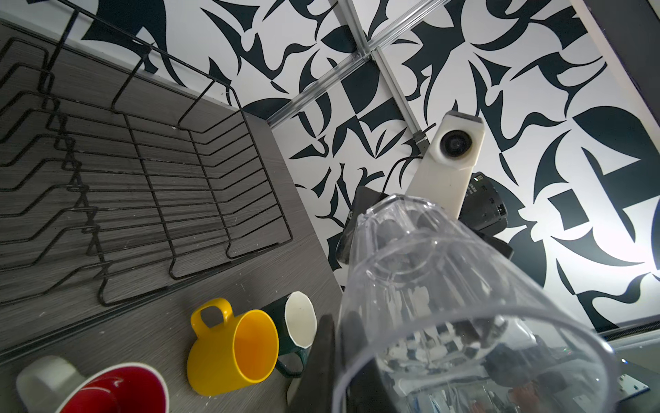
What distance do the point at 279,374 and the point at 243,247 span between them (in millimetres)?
238

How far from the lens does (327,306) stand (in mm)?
677

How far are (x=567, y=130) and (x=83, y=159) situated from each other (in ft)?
3.399

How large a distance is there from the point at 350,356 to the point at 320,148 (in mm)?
826

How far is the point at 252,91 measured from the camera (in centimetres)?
71.4

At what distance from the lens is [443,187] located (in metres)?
0.183

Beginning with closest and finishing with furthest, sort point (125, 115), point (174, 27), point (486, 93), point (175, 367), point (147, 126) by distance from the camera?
point (175, 367), point (125, 115), point (147, 126), point (174, 27), point (486, 93)

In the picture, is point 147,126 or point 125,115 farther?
point 147,126

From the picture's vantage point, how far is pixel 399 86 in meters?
0.747

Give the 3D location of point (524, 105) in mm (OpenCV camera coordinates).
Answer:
(535, -247, 663)

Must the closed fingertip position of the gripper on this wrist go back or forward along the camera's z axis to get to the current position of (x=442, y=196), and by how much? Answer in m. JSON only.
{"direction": "forward", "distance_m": 0.091}

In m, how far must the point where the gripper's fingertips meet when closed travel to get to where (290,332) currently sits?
0.334

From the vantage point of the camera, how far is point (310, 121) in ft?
2.853

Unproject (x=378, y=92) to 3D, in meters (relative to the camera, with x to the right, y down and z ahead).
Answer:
(0.137, -0.336, 0.788)

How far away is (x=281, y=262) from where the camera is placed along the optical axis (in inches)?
22.88

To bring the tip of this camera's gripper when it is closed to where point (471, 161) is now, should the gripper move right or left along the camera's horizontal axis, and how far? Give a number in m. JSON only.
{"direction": "right", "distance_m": 0.100}

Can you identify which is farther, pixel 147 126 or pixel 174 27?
pixel 174 27

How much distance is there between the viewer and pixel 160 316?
311 millimetres

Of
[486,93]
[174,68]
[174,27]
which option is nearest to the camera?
[174,27]

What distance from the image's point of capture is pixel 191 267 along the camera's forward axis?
0.374 meters

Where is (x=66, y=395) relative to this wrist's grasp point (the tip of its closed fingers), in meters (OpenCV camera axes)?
(-0.206, 0.089, 0.081)

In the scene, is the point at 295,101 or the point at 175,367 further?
the point at 295,101

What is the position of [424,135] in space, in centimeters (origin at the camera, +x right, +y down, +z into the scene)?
(26.9, -18.2, 72.0)

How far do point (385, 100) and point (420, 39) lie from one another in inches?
7.93

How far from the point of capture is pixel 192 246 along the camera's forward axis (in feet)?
1.279

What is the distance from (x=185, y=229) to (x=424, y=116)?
71.1cm

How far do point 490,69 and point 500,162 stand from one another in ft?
0.855
